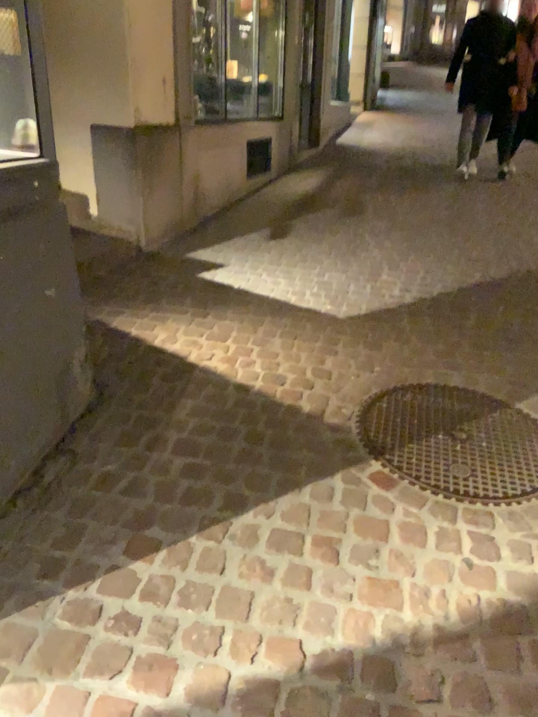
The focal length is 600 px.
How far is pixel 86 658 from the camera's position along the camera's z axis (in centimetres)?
135

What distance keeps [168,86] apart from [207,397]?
88.0 inches

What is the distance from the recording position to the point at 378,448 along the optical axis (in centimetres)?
207

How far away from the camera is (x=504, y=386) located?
94.4 inches

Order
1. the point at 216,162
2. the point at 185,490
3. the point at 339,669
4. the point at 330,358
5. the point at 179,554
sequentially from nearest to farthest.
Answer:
1. the point at 339,669
2. the point at 179,554
3. the point at 185,490
4. the point at 330,358
5. the point at 216,162

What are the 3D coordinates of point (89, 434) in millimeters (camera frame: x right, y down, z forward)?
(-622, 291, 2080)

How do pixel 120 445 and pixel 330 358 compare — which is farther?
pixel 330 358

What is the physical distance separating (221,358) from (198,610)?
127cm

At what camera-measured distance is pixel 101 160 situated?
153 inches

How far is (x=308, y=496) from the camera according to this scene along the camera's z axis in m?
1.85

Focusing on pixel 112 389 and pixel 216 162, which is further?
pixel 216 162

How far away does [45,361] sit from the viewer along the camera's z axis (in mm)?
1917

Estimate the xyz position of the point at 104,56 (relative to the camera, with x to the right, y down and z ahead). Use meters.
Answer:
(-1.01, -1.81, 3.67)

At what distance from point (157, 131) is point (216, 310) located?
1393mm

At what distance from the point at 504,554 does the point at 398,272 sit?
2257 mm

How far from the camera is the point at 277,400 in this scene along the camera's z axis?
2316mm

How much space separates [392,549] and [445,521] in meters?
0.22

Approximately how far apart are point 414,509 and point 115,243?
112 inches

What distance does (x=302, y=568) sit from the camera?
1596 millimetres

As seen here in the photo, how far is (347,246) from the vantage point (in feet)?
12.9

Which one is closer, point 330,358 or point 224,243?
point 330,358

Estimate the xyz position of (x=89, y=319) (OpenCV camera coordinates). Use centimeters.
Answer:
(-86, -15, 288)

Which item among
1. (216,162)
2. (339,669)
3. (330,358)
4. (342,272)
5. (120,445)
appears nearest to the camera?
(339,669)
